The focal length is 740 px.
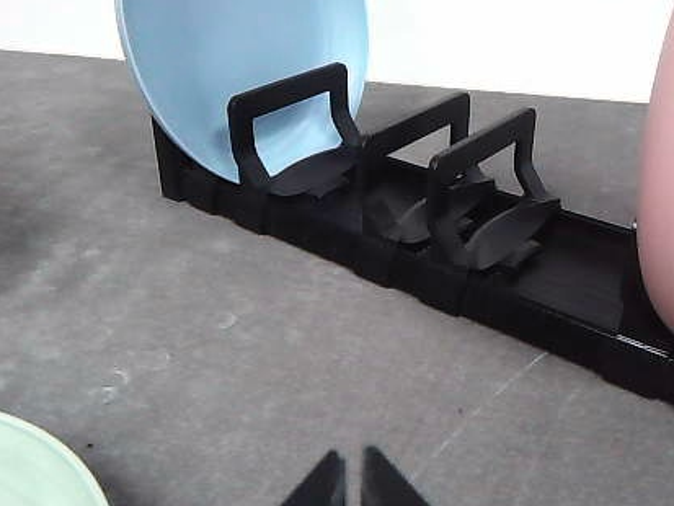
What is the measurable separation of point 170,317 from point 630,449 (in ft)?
0.734

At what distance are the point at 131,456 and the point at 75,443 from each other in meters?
0.025

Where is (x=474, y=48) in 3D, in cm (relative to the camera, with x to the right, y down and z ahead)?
(12.7, -18.9, 69.4)

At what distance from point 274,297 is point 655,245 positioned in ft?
0.643

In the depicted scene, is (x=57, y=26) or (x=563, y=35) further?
(x=57, y=26)

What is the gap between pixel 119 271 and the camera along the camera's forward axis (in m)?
0.414

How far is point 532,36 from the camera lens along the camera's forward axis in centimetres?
67.6

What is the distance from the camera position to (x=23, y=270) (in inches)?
16.32

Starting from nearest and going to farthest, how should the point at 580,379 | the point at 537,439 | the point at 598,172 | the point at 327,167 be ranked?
the point at 537,439
the point at 580,379
the point at 327,167
the point at 598,172

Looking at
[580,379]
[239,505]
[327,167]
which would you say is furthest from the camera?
[327,167]

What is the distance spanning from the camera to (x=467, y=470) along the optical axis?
28.3 centimetres

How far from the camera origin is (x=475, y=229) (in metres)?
0.439

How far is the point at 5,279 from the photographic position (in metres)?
0.406

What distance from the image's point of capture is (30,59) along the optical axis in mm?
788

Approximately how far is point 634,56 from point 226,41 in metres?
0.383

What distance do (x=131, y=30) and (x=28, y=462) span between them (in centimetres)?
24.1

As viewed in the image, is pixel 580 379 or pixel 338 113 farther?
pixel 338 113

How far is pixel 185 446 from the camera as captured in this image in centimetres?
29.5

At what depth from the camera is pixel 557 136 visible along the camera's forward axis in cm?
60.3

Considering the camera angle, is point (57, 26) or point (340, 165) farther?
point (57, 26)

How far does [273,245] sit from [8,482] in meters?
0.215

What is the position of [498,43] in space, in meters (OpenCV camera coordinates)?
(0.147, -0.191, 0.686)

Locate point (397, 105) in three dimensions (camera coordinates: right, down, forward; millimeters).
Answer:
(54, -132, 672)
